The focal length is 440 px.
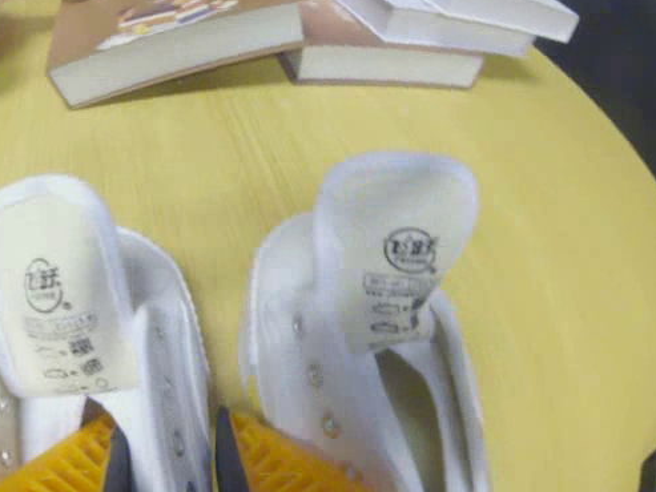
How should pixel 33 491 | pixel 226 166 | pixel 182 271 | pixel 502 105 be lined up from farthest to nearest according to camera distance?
1. pixel 502 105
2. pixel 226 166
3. pixel 182 271
4. pixel 33 491

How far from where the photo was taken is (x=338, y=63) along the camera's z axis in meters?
0.28

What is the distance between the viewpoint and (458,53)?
298mm

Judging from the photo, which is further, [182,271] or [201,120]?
[201,120]

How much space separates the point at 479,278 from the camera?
0.798 ft

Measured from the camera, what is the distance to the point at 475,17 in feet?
0.88

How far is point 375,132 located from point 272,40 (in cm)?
9.4

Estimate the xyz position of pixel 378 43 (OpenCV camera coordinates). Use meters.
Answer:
(0.047, -0.161, 0.279)

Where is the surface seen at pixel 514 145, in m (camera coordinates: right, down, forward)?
(0.156, -0.088, 0.320)

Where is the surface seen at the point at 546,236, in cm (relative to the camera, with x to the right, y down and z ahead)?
(15.7, -0.8, 28.0)

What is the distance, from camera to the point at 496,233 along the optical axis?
26.5 centimetres

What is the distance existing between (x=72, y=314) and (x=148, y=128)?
16.7cm

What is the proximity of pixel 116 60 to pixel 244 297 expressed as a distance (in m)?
0.17

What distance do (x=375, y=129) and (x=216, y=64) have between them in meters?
0.11

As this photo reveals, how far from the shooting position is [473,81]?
329mm

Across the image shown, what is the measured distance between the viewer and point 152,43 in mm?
215

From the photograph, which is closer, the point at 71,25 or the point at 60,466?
the point at 60,466

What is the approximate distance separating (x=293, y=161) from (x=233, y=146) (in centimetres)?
3.6

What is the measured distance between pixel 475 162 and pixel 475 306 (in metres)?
0.12

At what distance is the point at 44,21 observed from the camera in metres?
0.27

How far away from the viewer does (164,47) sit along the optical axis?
221 mm

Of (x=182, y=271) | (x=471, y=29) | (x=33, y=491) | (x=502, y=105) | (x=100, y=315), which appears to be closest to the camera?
(x=33, y=491)

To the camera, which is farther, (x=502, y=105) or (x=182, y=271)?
(x=502, y=105)
